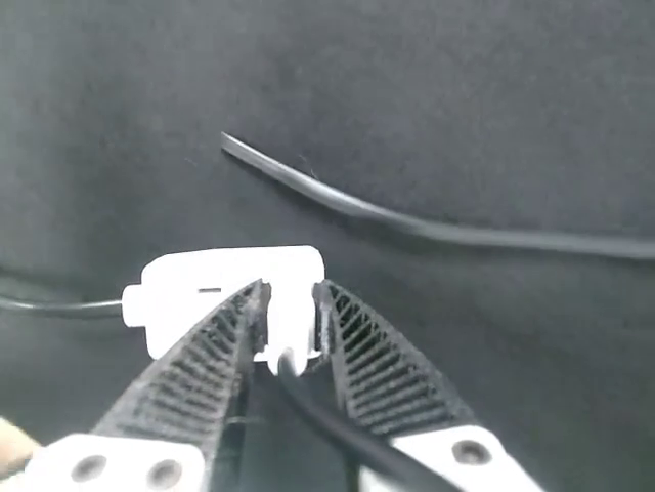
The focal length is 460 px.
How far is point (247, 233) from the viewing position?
5.32 inches

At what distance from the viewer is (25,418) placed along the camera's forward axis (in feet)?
0.505

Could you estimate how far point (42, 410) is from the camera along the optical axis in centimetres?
15.2

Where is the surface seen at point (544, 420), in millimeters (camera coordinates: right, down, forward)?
(64, 52, 134)

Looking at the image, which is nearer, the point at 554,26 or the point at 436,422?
the point at 436,422

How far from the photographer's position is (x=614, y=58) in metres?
0.118

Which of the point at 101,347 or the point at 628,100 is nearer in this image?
the point at 628,100

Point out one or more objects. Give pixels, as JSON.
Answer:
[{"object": "white plug", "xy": [230, 292]}]

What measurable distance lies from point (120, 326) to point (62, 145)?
2.23 inches

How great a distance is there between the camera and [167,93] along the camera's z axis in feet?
0.432

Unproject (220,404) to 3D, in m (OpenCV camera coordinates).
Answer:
(-0.019, 0.030, 0.085)

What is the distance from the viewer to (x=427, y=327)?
134 mm

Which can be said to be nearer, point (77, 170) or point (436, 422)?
point (436, 422)

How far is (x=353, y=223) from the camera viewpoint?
0.431 ft

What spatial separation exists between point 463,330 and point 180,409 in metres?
0.082

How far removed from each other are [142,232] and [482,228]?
98 millimetres

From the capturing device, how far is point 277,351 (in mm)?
121
